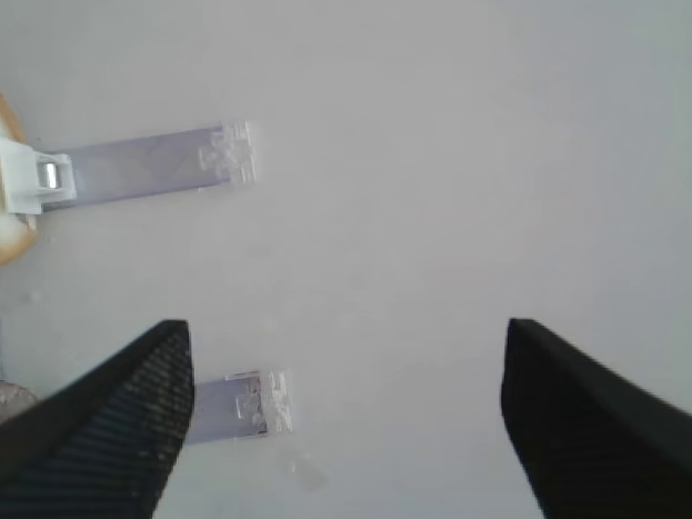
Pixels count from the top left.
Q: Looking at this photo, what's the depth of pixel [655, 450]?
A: About 6.9cm from the camera.
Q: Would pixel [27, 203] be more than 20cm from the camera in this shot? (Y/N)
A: Y
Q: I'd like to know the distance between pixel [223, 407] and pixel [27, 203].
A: It's about 15.7cm.
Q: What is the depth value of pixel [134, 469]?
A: 9.4cm from the camera.
